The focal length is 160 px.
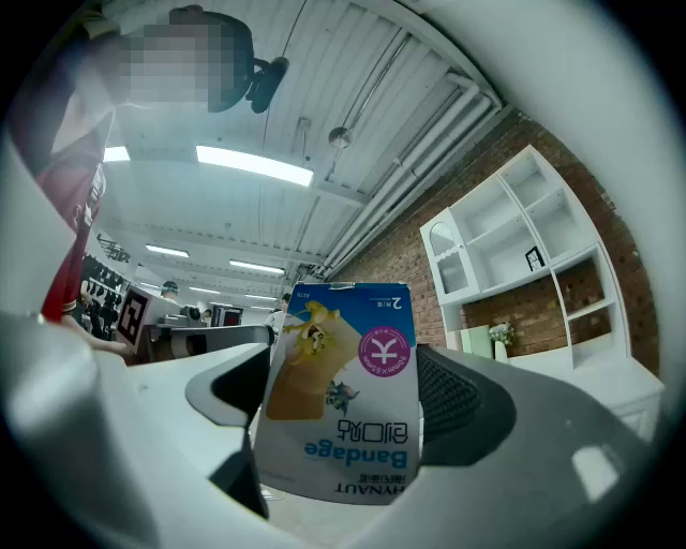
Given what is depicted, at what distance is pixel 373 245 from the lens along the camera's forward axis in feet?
8.32

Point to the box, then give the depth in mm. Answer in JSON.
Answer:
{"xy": [340, 400], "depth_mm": 69}

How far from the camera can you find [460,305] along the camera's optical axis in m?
1.14

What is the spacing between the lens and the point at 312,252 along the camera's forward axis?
12.062 feet

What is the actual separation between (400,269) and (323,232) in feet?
5.52

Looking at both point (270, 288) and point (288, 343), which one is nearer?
point (288, 343)

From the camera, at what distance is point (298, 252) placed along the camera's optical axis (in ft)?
11.84

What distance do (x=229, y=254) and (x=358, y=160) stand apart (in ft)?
11.71

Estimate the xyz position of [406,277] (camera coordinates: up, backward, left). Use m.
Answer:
(-0.077, -1.788, -0.737)

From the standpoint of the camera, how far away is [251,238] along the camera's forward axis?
10.019 ft

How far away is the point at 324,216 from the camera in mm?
2589

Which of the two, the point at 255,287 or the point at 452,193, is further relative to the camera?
the point at 255,287

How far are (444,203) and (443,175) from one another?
0.34 m

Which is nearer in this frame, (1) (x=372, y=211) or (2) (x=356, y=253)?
(1) (x=372, y=211)

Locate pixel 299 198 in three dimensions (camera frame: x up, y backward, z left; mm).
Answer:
(1053, -2234, 630)

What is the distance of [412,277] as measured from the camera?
67.37 inches

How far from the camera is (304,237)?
314.0 cm

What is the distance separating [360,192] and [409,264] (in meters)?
1.20
